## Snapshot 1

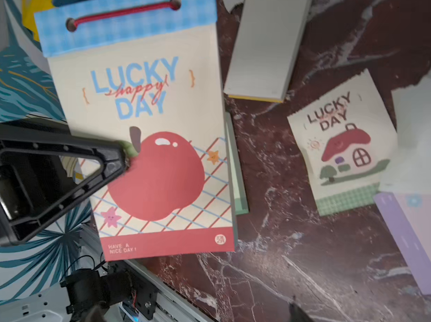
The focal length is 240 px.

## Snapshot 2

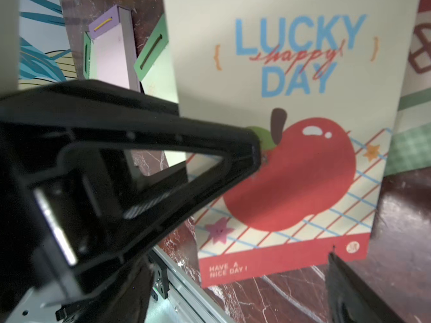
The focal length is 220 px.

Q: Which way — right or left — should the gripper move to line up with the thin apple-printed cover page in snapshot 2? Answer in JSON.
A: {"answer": "right"}
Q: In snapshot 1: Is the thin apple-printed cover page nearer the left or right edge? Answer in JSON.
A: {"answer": "left"}
